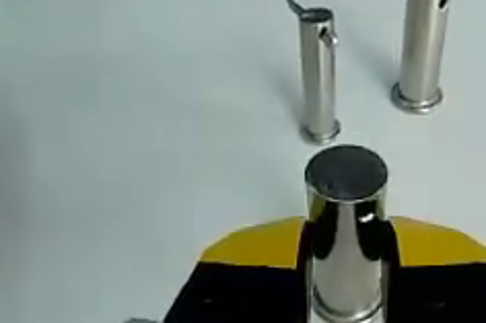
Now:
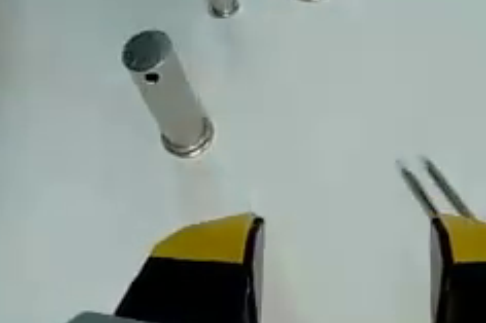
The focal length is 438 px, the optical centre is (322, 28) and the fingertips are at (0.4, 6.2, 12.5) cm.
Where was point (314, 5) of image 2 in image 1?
[427, 117]
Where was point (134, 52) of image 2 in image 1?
[322, 174]
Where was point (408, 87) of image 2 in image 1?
out of view
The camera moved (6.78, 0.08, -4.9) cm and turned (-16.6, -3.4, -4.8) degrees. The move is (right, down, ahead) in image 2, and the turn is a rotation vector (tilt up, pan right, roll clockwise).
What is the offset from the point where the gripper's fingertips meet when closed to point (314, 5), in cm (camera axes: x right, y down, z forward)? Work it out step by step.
Same point in image 1: (427, 117)
Lens distortion: small
Corrected for the turn = (427, 117) rotated by (16.6, 3.4, 4.8) degrees = (450, -1)
Shift in x = 450 - 314 = 136 px
Pixels from centre = 450 - 322 = 128 px
Depth = (focal length * move right - pixels from centre * move ahead) / shift = (438 * 6.78 - 128 * (-4.9)) / 136 = (2969.64 - (-627.2)) / 136 = 3596.84 / 136 = 26.4 cm
Right of the camera = (x - centre x) * depth / focal length = (314 - 322) * 26.4 / 438 = -0.5 cm
Down from the camera = (y - centre y) * depth / focal length = (5 - 28) * 26.4 / 438 = -1.4 cm
From the fingertips = (right, down, depth) - fingertips = (-0.5, -1.4, 26.4) - (0.4, 6.2, 12.5) = (-0.9, -7.6, 13.9) cm
Between the fingers? no
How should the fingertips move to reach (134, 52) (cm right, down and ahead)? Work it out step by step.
Same point in image 1: (322, 174)
Lens distortion: large, but it has little effect on this depth
Corrected for the turn = (322, 174) rotated by (16.6, 3.4, 4.8) degrees = (341, 43)
Shift in x = 341 - 134 = 207 px
Pixels from centre = 341 - 322 = 19 px
Depth = (focal length * move right - pixels from centre * move ahead) / shift = (438 * 6.78 - 19 * (-4.9)) / 207 = (2969.64 - (-93.1)) / 207 = 3062.74 / 207 = 14.8 cm
Right of the camera ≈ -6.8 cm
Down from the camera ≈ 0.9 cm
From the fingertips = (right, down, depth) - fingertips = (-6.8, 0.9, 14.8) - (0.4, 6.2, 12.5) = (-7.2, -5.3, 2.3) cm
Between the fingers? no
